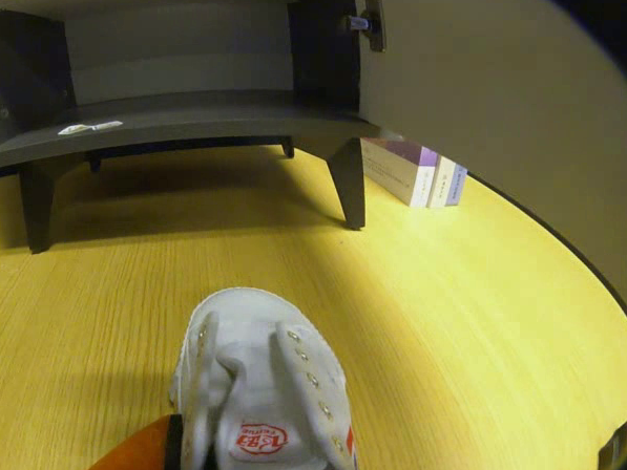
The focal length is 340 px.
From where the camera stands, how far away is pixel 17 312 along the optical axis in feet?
0.601

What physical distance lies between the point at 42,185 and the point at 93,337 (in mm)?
186

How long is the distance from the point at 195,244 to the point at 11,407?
0.222m

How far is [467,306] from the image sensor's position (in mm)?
283

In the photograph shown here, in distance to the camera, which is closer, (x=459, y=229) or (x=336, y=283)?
(x=336, y=283)

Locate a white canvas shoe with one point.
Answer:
(262, 389)

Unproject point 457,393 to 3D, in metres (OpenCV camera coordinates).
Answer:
(0.109, 0.113, 0.198)

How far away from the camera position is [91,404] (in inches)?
5.53

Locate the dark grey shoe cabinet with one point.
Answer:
[163, 111]

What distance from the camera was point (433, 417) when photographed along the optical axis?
0.589 feet

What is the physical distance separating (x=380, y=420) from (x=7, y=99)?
0.420 metres

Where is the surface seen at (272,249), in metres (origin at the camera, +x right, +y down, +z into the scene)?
(-0.037, 0.015, 0.313)

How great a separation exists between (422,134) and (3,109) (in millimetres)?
349

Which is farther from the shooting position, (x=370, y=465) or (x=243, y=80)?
(x=243, y=80)

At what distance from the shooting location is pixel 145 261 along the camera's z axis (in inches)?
10.55

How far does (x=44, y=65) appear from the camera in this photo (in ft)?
0.883

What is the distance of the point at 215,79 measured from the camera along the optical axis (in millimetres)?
447

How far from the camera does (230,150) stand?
0.585 metres

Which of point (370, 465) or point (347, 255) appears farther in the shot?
point (347, 255)
